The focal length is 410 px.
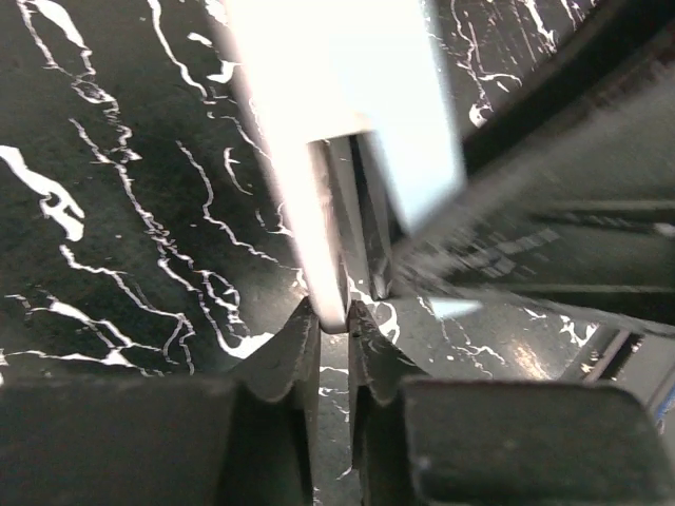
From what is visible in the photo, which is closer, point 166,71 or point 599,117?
point 599,117

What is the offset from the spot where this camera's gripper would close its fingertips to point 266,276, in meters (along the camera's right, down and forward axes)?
(-0.039, -0.008, 0.081)

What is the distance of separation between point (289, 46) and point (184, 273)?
158mm

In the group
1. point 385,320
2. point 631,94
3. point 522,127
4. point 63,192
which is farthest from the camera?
point 385,320

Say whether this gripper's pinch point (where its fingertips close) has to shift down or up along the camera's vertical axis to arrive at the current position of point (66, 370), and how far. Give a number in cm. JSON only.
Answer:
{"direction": "down", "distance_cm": 3.5}

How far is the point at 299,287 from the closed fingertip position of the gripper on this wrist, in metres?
0.090

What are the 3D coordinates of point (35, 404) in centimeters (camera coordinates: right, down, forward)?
(-2.4, 1.2, 3.3)

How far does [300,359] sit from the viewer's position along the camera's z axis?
0.089 meters

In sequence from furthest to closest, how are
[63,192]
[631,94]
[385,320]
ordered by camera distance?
1. [385,320]
2. [63,192]
3. [631,94]

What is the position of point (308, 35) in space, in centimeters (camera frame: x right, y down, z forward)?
(-0.6, -4.4, 8.2)

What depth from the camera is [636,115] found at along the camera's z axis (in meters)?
0.072

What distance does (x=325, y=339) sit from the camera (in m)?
0.242

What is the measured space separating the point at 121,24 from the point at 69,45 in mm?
27

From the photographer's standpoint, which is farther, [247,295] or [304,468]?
[247,295]

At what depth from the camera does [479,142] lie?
118mm

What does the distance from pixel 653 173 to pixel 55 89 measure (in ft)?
0.778

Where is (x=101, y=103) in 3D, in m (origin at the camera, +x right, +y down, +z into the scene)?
(-0.118, -0.076, 0.202)

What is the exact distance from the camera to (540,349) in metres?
0.305

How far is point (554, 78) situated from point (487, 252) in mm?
52

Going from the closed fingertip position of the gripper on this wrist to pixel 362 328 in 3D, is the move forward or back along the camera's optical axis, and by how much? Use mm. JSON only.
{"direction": "back", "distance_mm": 37}

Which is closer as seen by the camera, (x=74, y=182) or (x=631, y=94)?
(x=631, y=94)

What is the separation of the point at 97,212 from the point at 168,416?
0.201 m

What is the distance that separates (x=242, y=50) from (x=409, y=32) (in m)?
0.034

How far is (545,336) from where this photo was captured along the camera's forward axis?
308 millimetres

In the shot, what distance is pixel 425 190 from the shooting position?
0.322 ft

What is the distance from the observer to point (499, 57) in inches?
11.73

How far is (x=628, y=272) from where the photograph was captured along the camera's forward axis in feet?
0.299
